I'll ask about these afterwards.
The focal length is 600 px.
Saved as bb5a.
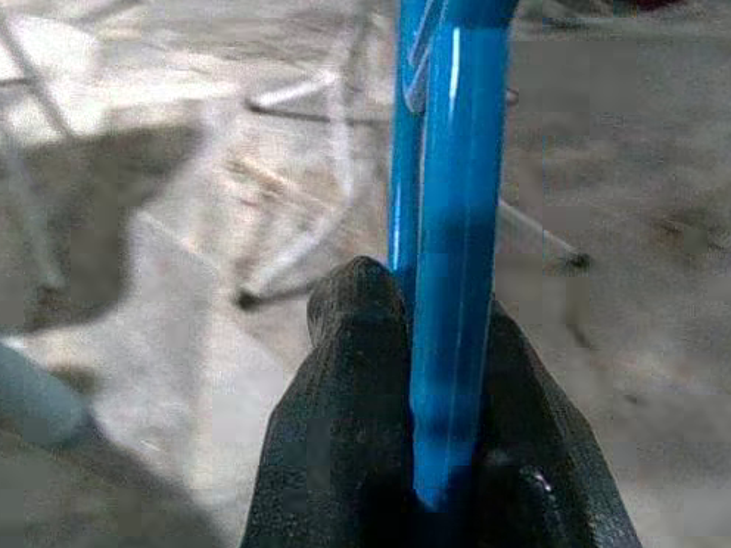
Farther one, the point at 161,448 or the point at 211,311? The point at 211,311.
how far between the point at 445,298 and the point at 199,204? Roughly 112 cm.
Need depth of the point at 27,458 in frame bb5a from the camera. Roughly 84 cm.
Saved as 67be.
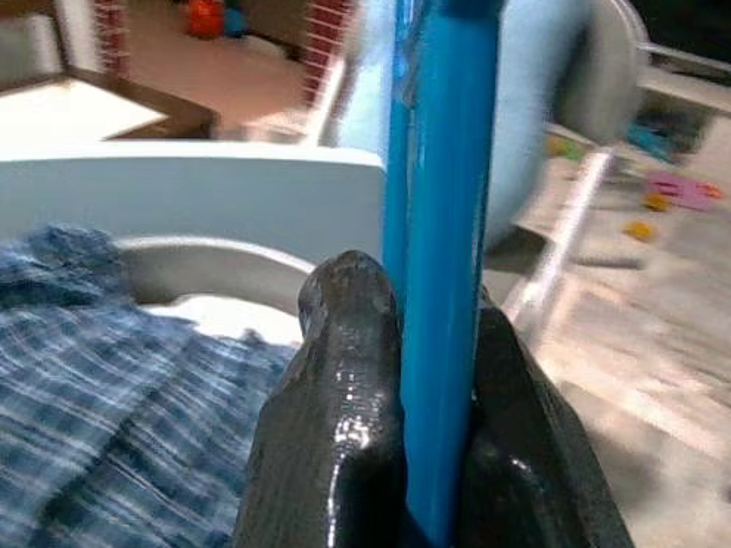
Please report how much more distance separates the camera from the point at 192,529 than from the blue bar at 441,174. Roughly 22 cm.
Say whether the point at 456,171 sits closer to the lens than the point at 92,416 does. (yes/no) Yes.
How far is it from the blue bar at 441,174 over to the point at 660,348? Roughly 142 cm.
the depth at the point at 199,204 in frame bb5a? Roughly 112 cm.
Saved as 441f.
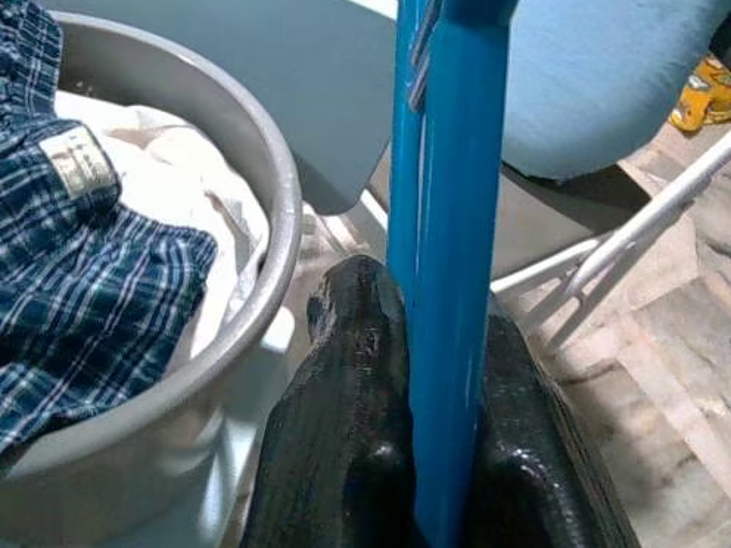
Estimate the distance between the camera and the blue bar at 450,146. Roughly 6 cm.
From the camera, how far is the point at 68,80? Roughly 41 cm.
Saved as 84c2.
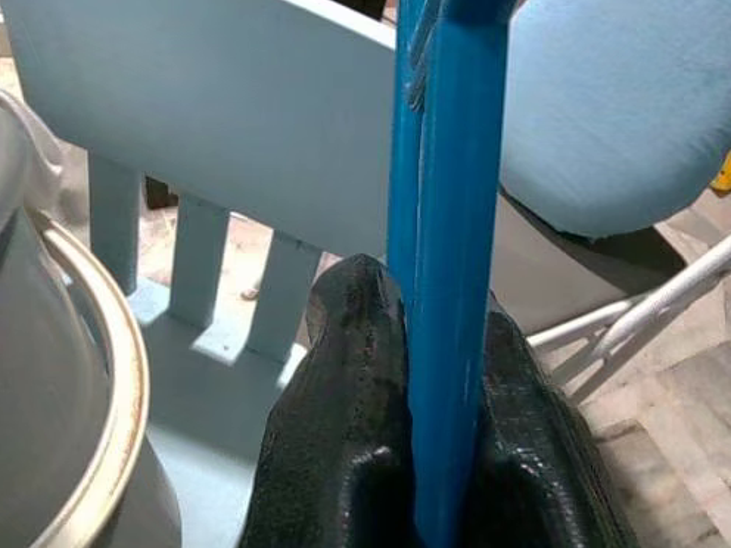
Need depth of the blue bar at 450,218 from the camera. Roughly 6 cm.
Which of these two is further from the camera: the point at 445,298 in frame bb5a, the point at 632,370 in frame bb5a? The point at 632,370 in frame bb5a.
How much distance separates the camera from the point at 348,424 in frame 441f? Roughly 6 cm.
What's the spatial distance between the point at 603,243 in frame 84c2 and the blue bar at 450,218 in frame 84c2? Roughly 68 cm.
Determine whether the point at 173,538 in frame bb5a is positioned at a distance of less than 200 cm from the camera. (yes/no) Yes.
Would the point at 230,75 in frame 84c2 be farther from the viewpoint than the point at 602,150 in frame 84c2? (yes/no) No.
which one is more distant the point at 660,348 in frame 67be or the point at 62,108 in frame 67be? The point at 660,348 in frame 67be.
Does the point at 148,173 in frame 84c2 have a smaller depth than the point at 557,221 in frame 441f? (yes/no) Yes.
